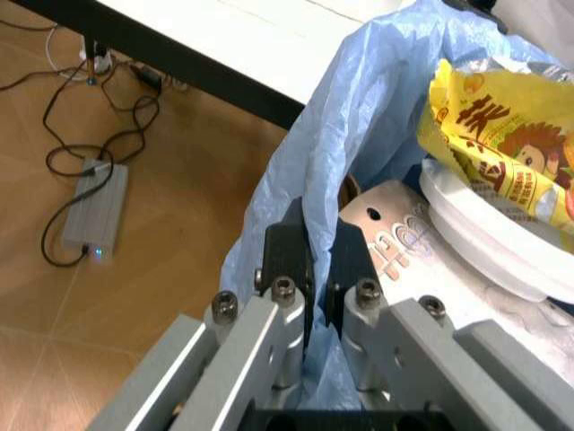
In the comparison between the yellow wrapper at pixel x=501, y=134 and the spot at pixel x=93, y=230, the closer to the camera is the yellow wrapper at pixel x=501, y=134.
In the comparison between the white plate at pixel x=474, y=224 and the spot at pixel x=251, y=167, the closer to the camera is the white plate at pixel x=474, y=224.
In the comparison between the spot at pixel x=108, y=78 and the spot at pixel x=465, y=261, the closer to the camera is the spot at pixel x=465, y=261.
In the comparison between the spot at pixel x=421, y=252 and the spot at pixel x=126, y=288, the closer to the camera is the spot at pixel x=421, y=252.
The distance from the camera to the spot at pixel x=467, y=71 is 12.2 centimeters.
